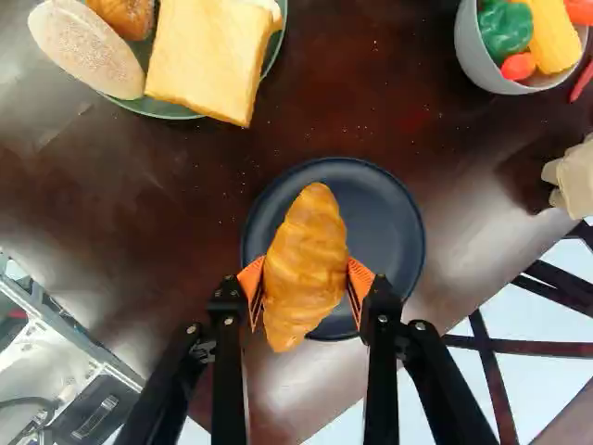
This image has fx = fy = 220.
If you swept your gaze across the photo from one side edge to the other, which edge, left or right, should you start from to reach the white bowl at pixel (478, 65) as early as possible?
Right
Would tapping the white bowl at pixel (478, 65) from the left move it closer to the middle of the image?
No
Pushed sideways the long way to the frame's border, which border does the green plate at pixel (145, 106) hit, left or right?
Right
